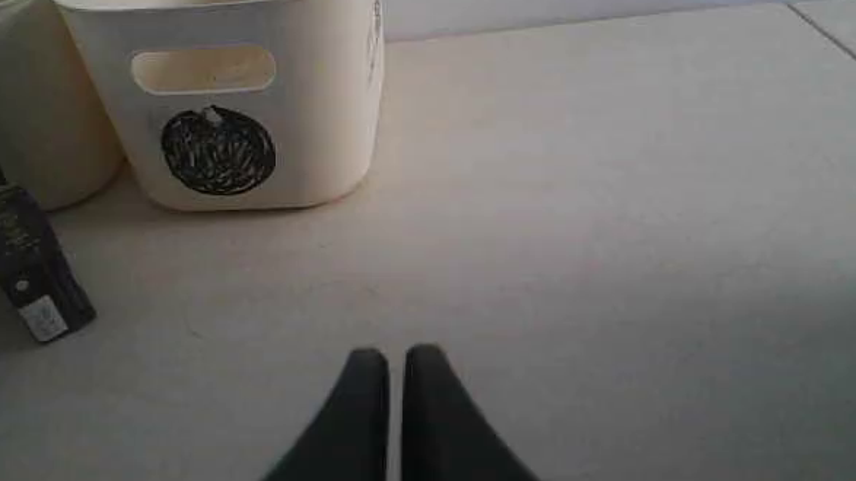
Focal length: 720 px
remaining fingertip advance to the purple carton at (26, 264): 238 mm
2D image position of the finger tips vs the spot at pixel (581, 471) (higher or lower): higher
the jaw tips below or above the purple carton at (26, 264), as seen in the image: below
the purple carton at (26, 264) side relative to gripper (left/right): left
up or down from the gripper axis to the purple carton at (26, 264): down
